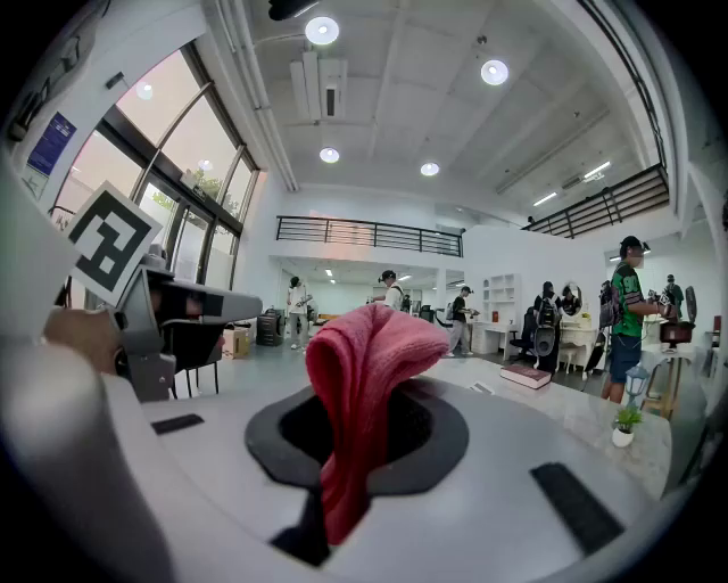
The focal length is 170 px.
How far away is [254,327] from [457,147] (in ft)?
25.468

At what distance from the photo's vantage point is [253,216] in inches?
147.83

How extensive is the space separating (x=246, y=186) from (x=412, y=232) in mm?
5183

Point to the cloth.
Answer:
(367,370)

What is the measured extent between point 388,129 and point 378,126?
303mm

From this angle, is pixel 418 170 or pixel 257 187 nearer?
pixel 257 187

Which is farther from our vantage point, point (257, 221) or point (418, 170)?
point (418, 170)

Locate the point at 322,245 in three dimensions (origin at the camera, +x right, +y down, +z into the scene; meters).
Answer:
(-1.208, -1.168, 4.931)

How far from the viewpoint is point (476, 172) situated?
495.6 cm

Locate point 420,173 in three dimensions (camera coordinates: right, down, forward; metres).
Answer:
(2.048, -3.997, 5.378)

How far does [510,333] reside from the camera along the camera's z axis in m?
2.962

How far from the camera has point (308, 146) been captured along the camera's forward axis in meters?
4.390

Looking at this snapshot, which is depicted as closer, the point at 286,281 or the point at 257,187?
the point at 257,187

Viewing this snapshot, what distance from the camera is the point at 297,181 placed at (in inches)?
200.23

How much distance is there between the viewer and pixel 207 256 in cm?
269.9

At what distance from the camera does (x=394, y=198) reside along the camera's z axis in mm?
5504

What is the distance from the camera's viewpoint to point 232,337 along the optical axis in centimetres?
247.2

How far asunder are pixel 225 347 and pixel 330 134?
5.966 m
